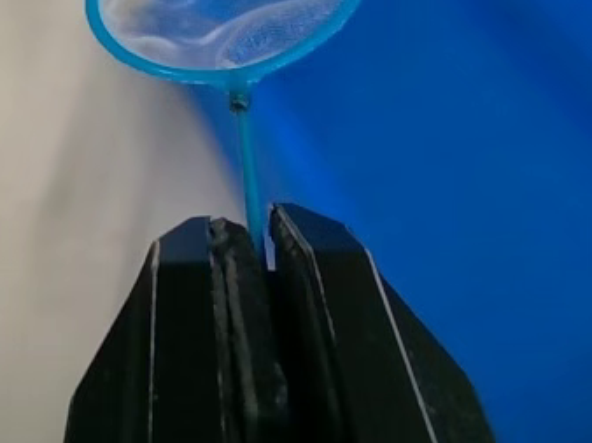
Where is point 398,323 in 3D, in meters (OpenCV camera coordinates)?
(0.010, 0.010, 0.069)

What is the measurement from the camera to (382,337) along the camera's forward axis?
0.219 ft

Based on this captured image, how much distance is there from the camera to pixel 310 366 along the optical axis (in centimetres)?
6.5

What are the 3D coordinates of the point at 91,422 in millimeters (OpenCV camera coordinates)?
(-18, 18, 60)

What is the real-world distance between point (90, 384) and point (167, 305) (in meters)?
0.010

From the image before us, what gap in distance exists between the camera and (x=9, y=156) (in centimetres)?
30.9

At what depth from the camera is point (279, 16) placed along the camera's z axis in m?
0.170

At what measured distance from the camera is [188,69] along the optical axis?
0.157 m

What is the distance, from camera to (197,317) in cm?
6.6

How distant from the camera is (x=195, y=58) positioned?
16.1 centimetres

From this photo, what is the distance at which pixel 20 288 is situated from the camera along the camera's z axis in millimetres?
274

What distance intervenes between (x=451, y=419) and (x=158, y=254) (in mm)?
34

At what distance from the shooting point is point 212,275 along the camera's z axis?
7.2 centimetres

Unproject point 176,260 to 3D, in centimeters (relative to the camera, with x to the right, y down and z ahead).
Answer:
(-1.3, 0.4, 7.4)
